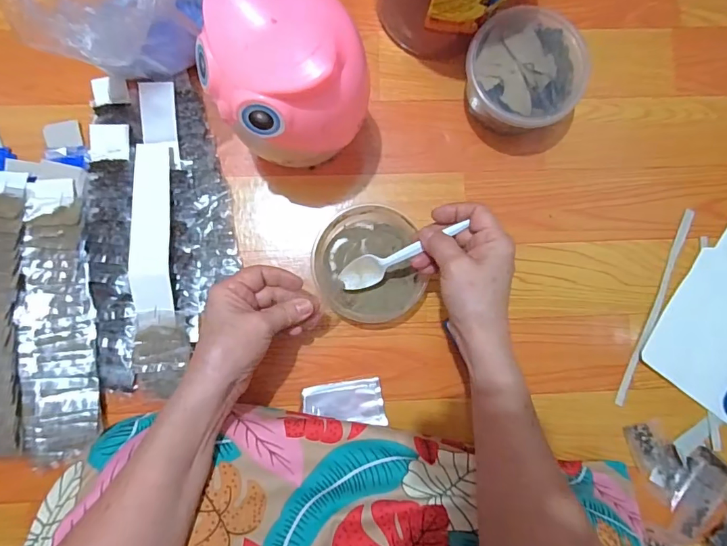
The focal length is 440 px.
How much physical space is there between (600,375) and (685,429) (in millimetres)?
104

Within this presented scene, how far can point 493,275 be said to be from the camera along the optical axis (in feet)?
1.138

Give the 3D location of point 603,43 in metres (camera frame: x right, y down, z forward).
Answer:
(0.277, -0.265, 0.503)

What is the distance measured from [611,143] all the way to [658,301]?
18.0cm

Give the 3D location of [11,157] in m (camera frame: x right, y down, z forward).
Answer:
(-0.361, -0.118, 0.460)

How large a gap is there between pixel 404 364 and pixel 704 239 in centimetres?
35.5

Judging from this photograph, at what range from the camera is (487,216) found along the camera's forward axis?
36.2 centimetres

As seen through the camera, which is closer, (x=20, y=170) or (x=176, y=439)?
(x=176, y=439)

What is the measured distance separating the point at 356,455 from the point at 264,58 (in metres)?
0.331

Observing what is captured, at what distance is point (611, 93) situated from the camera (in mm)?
492

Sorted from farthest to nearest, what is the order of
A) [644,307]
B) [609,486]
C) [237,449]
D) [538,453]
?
[644,307], [609,486], [237,449], [538,453]

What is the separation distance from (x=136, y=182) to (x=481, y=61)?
35.7 centimetres

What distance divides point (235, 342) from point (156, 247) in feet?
0.496

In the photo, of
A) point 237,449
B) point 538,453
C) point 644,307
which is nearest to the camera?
point 538,453

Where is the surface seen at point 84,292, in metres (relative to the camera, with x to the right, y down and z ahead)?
(-0.269, 0.019, 0.434)

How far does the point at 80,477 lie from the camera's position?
0.369 metres

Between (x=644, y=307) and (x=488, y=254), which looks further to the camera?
(x=644, y=307)

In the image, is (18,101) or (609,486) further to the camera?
(18,101)

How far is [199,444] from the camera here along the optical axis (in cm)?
33.7

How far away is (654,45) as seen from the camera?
497mm

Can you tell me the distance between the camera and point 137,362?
441mm

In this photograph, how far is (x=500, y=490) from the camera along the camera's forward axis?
1.071 ft

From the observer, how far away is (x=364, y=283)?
17.31 inches
